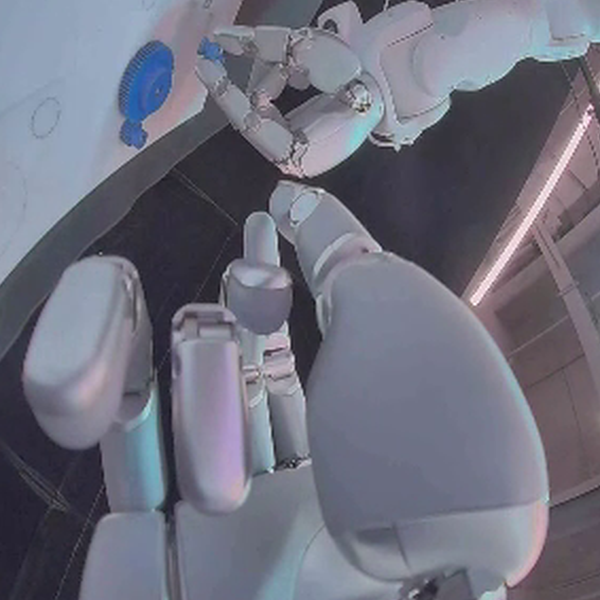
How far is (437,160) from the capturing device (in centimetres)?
100.9

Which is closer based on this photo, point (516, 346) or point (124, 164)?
point (124, 164)

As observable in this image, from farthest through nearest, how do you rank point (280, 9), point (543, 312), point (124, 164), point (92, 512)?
point (543, 312)
point (92, 512)
point (280, 9)
point (124, 164)

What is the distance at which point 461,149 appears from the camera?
3.248ft

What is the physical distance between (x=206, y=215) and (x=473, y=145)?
3.602 ft

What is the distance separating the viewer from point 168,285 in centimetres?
84.7

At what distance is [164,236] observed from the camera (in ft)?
2.949

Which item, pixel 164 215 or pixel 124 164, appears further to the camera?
pixel 164 215

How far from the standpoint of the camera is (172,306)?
811 millimetres

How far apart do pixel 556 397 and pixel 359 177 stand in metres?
2.471

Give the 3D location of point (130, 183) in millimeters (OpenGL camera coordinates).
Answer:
(-209, 112, -306)

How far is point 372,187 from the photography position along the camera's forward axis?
1056 millimetres

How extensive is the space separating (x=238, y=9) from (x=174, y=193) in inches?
31.73

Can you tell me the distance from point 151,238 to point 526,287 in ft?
10.953

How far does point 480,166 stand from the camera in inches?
39.82

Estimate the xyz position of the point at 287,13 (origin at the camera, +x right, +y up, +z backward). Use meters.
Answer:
(-0.031, 0.419, -0.424)

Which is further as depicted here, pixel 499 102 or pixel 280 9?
pixel 499 102

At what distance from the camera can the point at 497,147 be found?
0.980 m

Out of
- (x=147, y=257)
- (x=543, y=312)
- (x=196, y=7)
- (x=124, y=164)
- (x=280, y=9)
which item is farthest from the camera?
(x=543, y=312)

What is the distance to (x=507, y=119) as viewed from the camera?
934 mm

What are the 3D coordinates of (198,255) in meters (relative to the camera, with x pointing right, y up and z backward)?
(-0.348, 0.120, -0.941)

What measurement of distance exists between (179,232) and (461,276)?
1207 millimetres

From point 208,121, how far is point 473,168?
1.077 m
